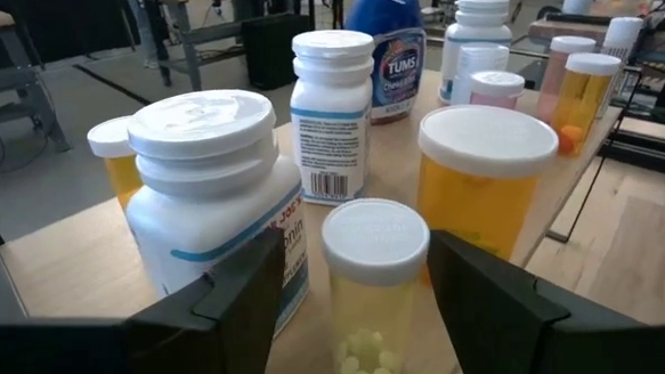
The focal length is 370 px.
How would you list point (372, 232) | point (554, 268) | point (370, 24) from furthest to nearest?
1. point (554, 268)
2. point (370, 24)
3. point (372, 232)

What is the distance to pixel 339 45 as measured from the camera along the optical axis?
0.17m

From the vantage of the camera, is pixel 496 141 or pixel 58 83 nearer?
pixel 496 141

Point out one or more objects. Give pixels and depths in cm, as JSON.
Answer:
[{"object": "small yellowish white-capped bottle", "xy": [375, 249], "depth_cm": 8.7}, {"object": "big white jar", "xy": [208, 192], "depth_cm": 8.5}, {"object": "orange vial", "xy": [487, 186], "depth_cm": 11.6}, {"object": "white bottle", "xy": [330, 112], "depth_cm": 17.3}]

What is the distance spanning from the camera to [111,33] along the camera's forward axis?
392.8cm

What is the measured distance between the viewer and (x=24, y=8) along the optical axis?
3.41 m

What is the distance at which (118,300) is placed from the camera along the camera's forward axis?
15.0 cm

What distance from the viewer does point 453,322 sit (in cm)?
9.0

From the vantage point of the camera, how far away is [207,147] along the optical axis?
0.08 metres

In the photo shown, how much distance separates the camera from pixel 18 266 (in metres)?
0.17

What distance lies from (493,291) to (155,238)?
7.7 centimetres

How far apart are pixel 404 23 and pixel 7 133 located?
134.39 inches

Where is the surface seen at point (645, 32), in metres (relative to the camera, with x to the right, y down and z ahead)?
(1.048, -0.519, 1.229)

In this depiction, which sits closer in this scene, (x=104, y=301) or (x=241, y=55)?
(x=104, y=301)

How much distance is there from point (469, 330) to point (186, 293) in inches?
2.39

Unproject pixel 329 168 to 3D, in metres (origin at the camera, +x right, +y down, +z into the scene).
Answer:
(-0.002, -0.010, 0.189)

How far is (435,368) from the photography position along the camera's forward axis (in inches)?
4.91

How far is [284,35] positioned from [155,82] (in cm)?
134.4
